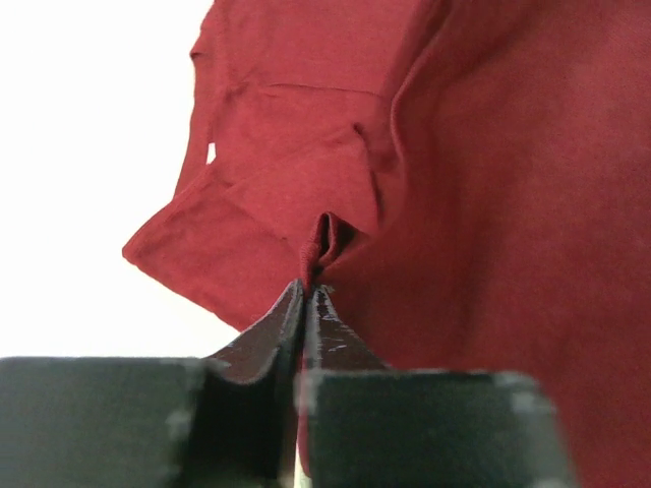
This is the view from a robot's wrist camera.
The surface at (250, 353) has a depth from the camera of 83 mm.
The depth offset of the surface at (117, 59) relative to the surface at (569, 219) is 114 mm.
The camera sees the surface at (647, 216) at a depth of 160 mm.
Checking the surface at (302, 182) against the surface at (197, 250), the farther from the camera turns out to be the surface at (197, 250).
Seen from the camera, the surface at (417, 197) lies at a depth of 190 mm.
Measured in 3D, the distance from the surface at (302, 182) to the surface at (569, 219) is 140 mm.
Taking depth into account, the surface at (417, 197) and the surface at (250, 353) are 131 mm apart.
